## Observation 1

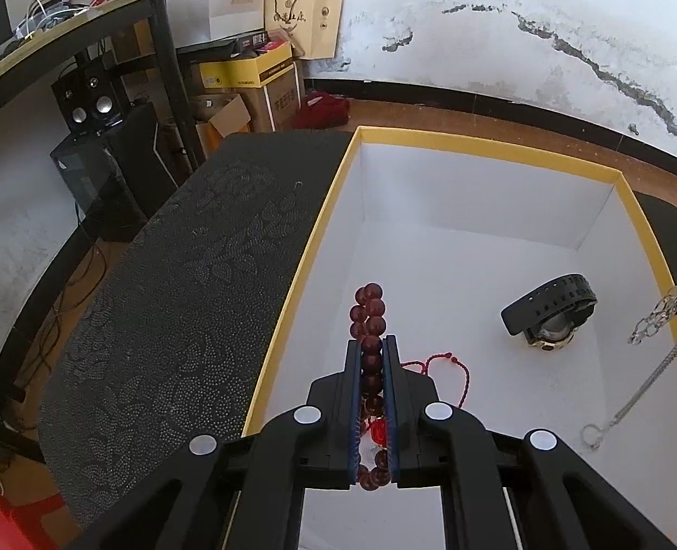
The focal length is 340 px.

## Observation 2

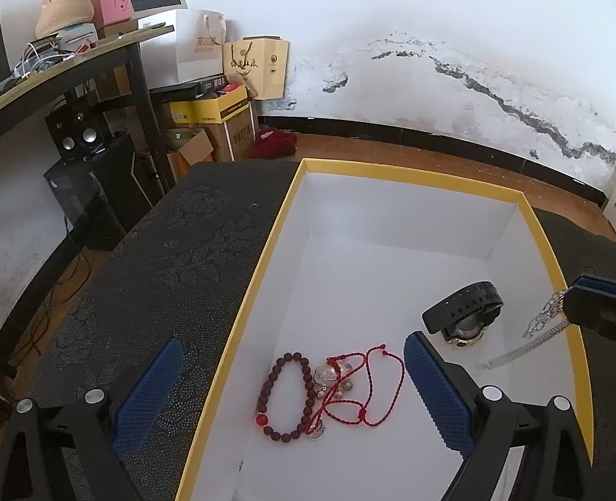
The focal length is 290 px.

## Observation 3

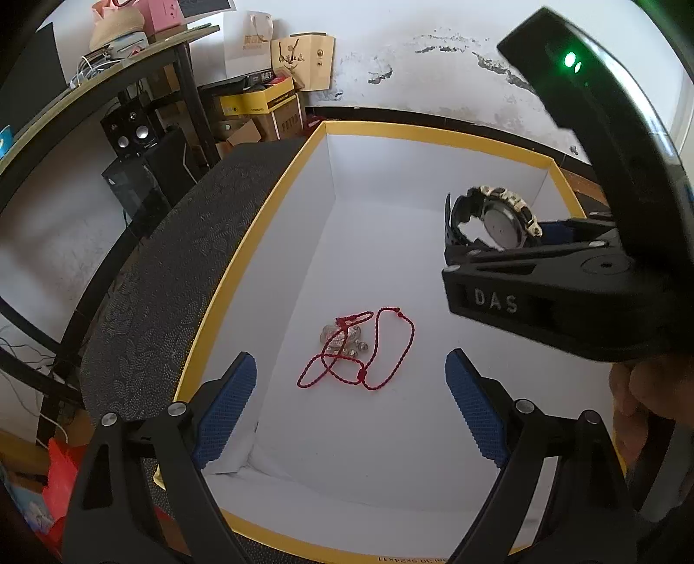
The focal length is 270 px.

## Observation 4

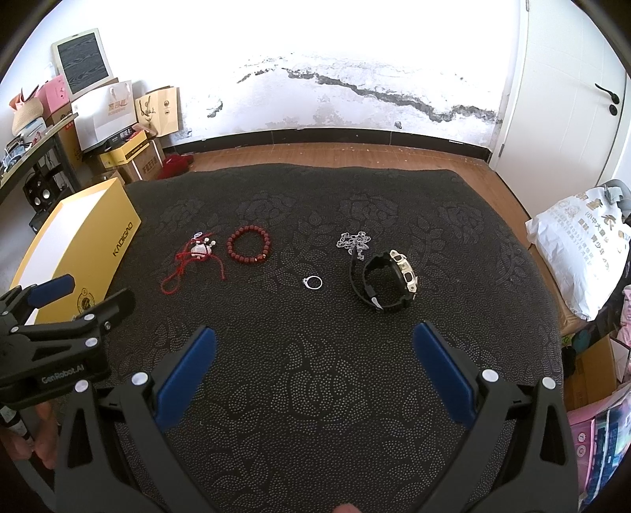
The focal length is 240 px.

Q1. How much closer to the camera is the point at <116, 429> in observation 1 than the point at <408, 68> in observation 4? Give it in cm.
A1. 81.2 cm

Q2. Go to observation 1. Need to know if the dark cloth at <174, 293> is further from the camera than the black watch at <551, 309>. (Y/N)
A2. Y

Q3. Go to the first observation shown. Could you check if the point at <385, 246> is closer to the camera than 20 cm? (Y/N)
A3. N

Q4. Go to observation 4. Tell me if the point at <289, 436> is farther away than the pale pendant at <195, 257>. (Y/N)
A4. N

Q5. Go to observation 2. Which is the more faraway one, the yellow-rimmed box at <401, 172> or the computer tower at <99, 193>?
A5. the computer tower

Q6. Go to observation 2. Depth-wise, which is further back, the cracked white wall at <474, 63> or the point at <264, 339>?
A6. the cracked white wall at <474, 63>

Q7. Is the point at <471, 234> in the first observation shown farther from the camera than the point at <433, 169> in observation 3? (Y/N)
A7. Y

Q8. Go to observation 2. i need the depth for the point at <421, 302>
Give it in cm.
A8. 27.3 cm

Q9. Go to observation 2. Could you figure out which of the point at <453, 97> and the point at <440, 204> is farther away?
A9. the point at <453, 97>

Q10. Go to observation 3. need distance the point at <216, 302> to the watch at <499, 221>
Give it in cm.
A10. 17.7 cm

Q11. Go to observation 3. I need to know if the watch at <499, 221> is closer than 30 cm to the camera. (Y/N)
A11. Y

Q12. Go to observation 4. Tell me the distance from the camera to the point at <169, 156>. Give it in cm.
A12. 131.6 cm

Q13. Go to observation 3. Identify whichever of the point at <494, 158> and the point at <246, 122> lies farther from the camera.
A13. the point at <246, 122>

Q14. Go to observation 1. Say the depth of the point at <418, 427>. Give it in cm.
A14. 7.6 cm

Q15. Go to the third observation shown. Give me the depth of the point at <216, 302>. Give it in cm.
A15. 12.4 cm

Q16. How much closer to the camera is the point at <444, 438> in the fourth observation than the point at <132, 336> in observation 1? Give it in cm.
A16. 11.8 cm

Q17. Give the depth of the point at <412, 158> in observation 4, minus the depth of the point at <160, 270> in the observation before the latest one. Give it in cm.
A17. 107.2 cm

